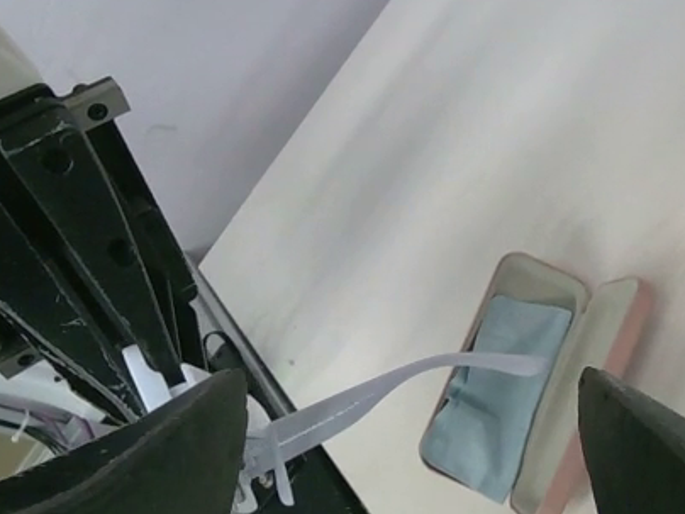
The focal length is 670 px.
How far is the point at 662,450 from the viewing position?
0.090 meters

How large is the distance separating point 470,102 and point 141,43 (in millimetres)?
370

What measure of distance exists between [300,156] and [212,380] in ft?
2.300

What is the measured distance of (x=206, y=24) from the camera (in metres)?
0.783

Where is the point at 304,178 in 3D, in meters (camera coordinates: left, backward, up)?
(0.043, -0.791, 0.090)

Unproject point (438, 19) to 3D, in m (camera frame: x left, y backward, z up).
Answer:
(-0.107, -0.742, 0.261)

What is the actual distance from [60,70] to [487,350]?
1.819ft

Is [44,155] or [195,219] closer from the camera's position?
[44,155]

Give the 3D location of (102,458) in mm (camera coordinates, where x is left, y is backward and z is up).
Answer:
(33, -94, -28)

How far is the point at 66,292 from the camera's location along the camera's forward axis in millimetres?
218

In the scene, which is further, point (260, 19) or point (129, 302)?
point (260, 19)

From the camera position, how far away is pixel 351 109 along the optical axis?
0.784 m

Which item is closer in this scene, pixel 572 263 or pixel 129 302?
pixel 129 302

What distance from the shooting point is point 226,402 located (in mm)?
134

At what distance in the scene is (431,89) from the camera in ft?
2.283

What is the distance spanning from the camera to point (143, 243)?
0.251 m

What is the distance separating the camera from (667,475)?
0.293ft

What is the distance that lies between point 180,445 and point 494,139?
53.4 cm

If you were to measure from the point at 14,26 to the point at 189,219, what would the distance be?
0.920ft

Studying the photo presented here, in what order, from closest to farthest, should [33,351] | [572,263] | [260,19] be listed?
[33,351]
[572,263]
[260,19]

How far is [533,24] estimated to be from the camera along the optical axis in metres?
0.630

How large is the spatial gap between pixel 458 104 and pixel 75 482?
0.614 m

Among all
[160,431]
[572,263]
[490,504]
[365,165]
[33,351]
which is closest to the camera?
[160,431]
